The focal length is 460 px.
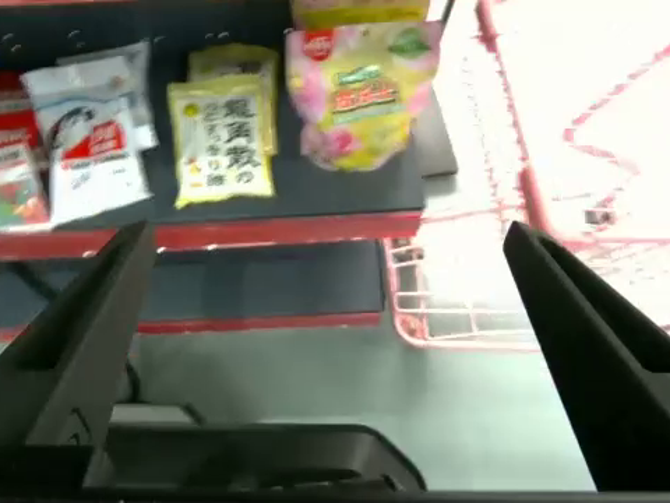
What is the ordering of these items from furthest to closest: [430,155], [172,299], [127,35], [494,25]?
1. [430,155]
2. [172,299]
3. [127,35]
4. [494,25]

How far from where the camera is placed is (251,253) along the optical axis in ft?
3.336

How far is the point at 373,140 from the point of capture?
0.599 meters

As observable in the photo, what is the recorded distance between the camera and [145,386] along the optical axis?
1.000 m

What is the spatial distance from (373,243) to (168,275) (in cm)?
46.3

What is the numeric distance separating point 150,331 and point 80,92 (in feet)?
1.781

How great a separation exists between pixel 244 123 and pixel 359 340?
607 millimetres

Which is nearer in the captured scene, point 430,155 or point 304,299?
point 304,299

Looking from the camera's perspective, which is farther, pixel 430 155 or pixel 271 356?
pixel 430 155

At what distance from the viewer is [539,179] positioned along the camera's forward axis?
43.1cm

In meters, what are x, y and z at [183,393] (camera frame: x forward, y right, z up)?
(1.002, -0.340, -0.318)

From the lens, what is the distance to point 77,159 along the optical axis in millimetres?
594

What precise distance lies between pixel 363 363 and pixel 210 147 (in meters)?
0.634

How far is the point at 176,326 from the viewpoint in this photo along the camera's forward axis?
97.6 centimetres

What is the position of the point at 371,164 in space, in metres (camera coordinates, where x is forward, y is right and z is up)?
(0.644, 0.049, 0.121)

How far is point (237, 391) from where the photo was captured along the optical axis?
1.012 m

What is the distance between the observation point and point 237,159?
2.038 ft

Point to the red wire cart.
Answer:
(574, 141)
